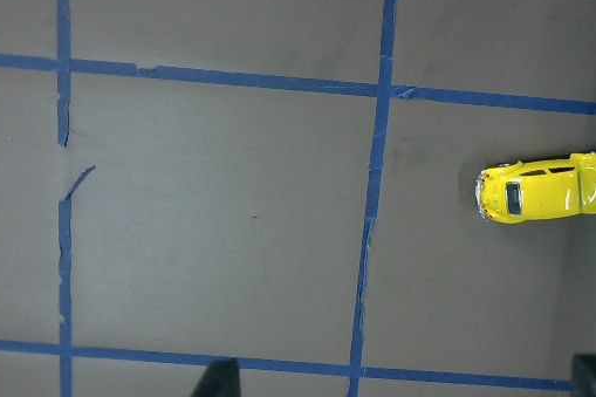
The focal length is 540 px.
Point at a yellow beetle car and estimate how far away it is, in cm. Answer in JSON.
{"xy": [579, 183], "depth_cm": 41.2}
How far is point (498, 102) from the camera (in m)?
0.426
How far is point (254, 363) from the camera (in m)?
0.464
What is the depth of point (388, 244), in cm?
44.6
